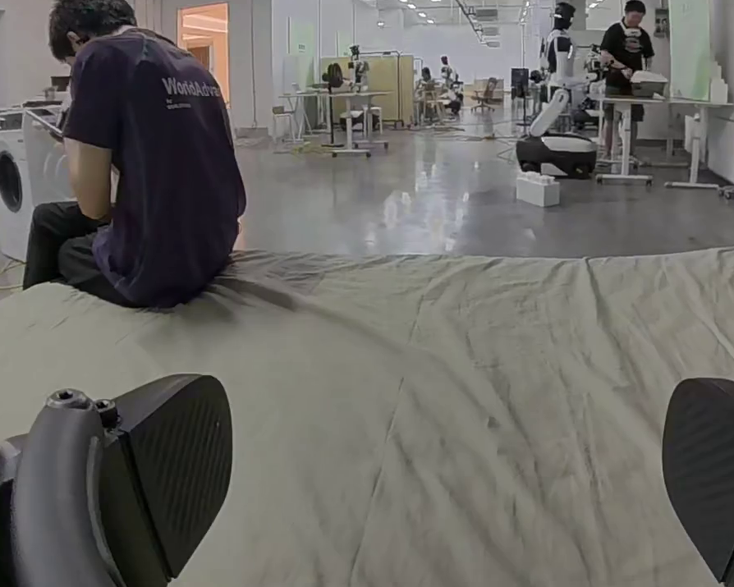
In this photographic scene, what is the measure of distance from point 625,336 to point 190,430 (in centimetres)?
68.5

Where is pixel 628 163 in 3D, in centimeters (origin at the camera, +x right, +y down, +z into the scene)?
(224.0, -103.5, 346.9)

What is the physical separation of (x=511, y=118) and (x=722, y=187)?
3.81 meters

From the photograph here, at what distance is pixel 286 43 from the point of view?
6.40 m

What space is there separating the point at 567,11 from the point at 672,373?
12.831ft

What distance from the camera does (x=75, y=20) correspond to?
747 mm

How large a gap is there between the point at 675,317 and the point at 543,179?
8.403 feet

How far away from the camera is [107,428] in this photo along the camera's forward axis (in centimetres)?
8.2

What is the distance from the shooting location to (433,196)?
3.57m

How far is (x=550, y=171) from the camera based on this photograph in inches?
145.07

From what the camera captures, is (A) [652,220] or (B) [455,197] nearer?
(A) [652,220]

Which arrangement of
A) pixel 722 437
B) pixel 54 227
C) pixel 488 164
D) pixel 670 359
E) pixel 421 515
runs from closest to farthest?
pixel 722 437 → pixel 421 515 → pixel 670 359 → pixel 54 227 → pixel 488 164

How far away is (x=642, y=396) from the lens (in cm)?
51.3

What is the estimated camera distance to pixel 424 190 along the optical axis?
376.2cm

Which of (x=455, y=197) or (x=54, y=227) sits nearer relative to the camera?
(x=54, y=227)

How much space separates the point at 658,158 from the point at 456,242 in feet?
10.03

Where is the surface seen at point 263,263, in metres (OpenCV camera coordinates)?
(-0.235, -0.062, 1.056)

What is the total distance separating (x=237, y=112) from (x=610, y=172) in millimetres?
5527

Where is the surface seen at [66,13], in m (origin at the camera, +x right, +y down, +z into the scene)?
(-0.664, -0.516, 0.740)

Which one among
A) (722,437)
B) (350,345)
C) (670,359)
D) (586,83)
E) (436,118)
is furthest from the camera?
(436,118)

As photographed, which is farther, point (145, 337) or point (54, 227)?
point (54, 227)

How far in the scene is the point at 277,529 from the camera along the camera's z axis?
41.6cm

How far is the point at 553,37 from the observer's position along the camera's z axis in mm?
3256
